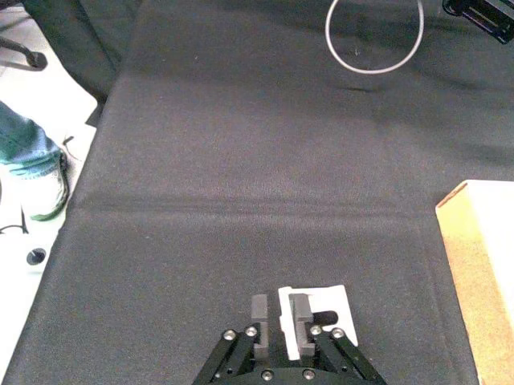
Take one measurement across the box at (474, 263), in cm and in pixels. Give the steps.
True size ≈ 11.3 cm
Edge pixels: (474, 180), (474, 360)
Apparent size = 360 - 180 = 180 px
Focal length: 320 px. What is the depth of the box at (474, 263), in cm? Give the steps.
Depth = focal length * true size / apparent size = 320 * 11.3 / 180 = 20.1 cm
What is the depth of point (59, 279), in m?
0.204
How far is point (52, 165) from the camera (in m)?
0.970
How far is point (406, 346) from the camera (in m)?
0.194
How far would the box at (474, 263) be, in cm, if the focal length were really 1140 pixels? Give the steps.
Depth = focal length * true size / apparent size = 1140 * 11.3 / 180 = 71.6 cm
